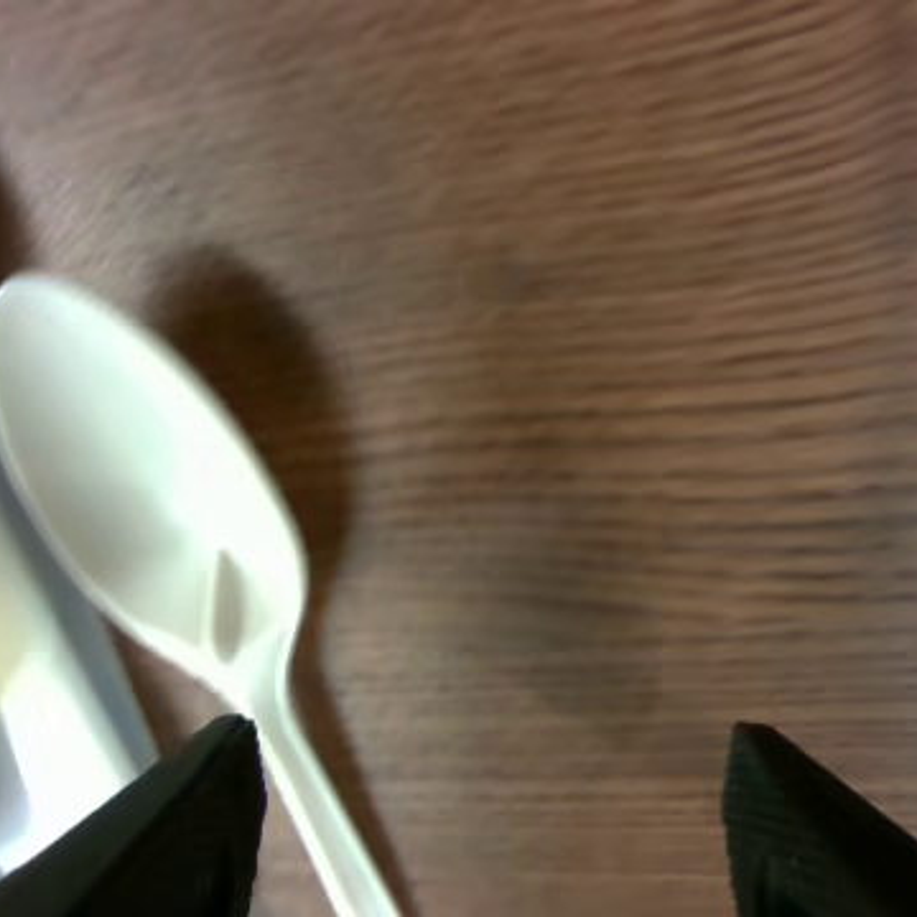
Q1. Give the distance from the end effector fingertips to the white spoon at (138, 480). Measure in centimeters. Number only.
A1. 6.3

